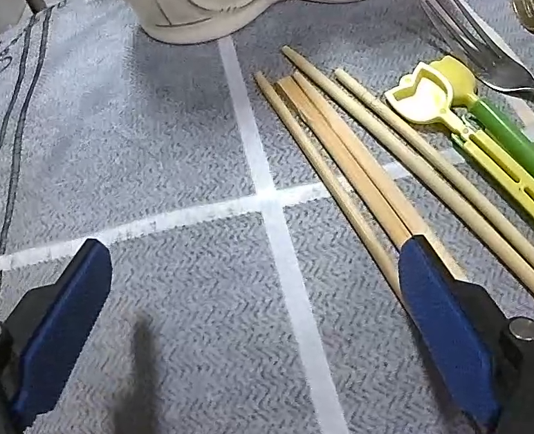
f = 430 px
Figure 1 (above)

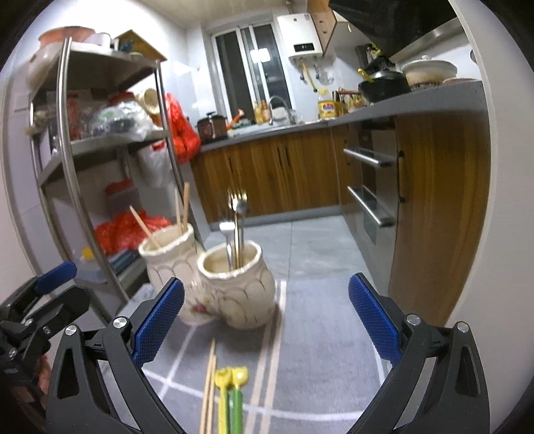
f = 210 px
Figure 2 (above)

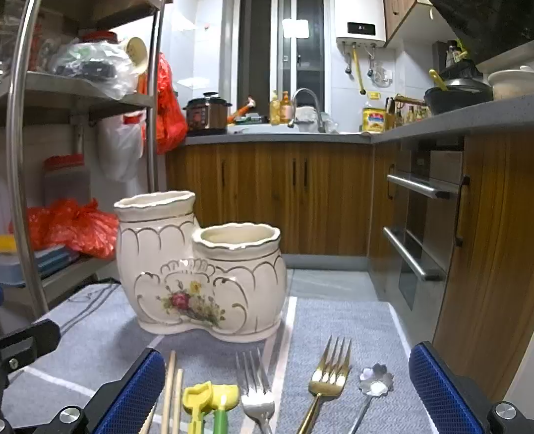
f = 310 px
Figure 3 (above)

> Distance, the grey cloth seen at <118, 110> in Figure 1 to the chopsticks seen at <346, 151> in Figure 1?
Approx. 10.8cm.
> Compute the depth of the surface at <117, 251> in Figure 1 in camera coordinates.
Approx. 15.0cm.
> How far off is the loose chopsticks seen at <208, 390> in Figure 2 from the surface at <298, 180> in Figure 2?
Approx. 158.1cm.
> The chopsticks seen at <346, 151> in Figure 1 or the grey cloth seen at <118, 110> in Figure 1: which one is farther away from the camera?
The grey cloth.
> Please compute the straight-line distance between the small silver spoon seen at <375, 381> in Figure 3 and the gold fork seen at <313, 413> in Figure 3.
Approx. 6.1cm.
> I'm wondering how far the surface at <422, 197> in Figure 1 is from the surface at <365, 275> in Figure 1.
Approx. 3.5cm.
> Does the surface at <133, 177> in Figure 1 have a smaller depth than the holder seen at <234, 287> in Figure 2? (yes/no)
Yes.
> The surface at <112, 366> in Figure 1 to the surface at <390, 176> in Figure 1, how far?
Approx. 11.6cm.
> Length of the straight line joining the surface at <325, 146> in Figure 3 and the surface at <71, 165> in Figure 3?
Approx. 124.7cm.
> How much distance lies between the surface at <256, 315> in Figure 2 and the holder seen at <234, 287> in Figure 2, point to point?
Approx. 5.1cm.
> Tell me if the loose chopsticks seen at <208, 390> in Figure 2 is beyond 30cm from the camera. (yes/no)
No.
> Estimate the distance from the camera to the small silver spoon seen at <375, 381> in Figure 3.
Approx. 19.9cm.
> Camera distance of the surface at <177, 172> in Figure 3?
Approx. 178.2cm.
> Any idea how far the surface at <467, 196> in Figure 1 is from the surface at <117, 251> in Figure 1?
Approx. 12.6cm.
